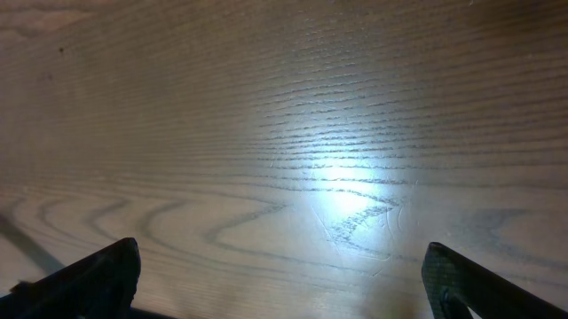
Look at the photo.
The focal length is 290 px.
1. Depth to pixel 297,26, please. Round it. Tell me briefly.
About 0.18 metres.
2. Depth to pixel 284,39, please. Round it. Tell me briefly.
About 0.19 metres.
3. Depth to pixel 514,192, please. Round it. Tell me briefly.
About 0.17 metres.
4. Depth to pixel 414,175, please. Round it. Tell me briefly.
About 0.19 metres.
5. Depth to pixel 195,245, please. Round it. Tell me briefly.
About 0.31 metres.
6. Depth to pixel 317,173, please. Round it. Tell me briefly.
About 0.22 metres.
